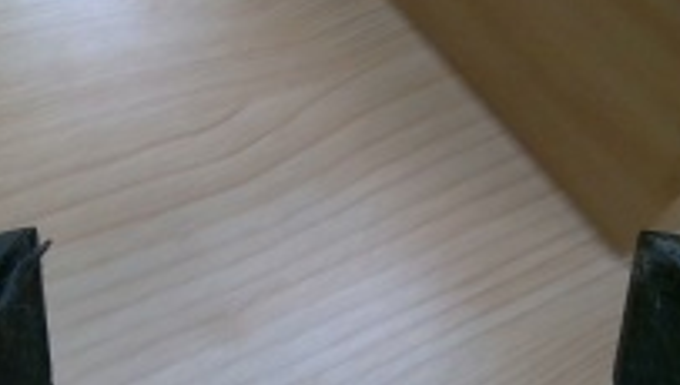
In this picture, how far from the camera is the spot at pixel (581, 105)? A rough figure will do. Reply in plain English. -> In this image, the depth of the spot at pixel (581, 105) is roughly 7 inches.
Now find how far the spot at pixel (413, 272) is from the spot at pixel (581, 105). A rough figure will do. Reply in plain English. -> The distance of the spot at pixel (581, 105) from the spot at pixel (413, 272) is about 2 inches.
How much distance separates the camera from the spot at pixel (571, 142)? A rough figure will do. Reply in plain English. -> The camera sees the spot at pixel (571, 142) at a depth of 7 inches.
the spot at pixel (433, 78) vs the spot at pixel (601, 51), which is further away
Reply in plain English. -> Of the spot at pixel (433, 78) and the spot at pixel (601, 51), the more remote from the camera is the spot at pixel (433, 78).
